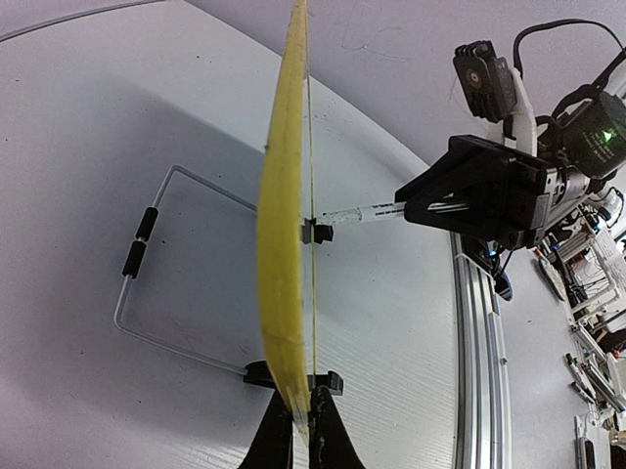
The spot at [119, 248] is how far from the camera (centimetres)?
about 22.5 cm
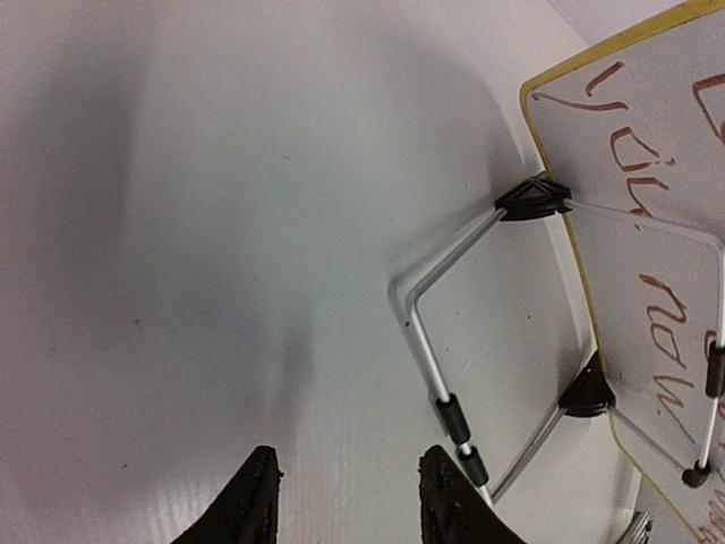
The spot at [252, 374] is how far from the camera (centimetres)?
about 12.7 cm
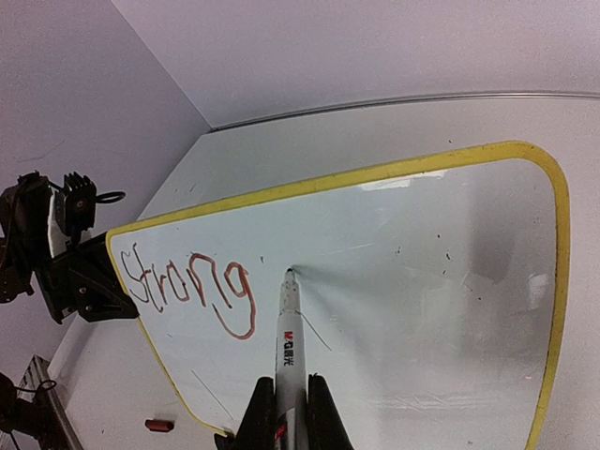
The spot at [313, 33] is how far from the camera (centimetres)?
about 49.6 cm
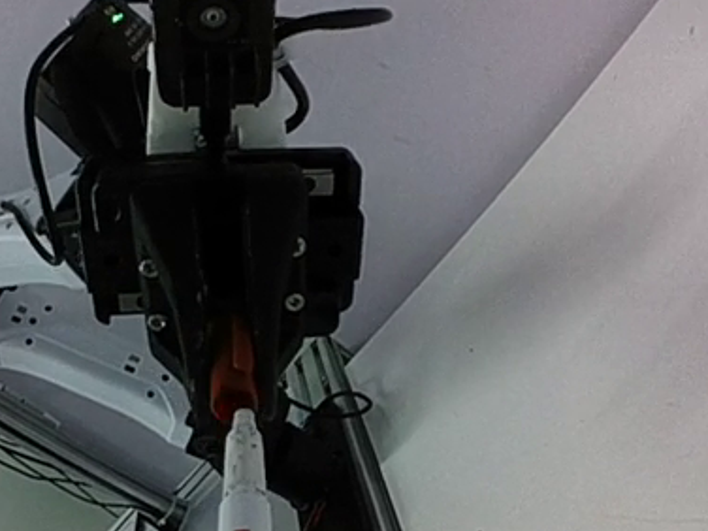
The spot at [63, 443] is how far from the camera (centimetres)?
about 70.5 cm
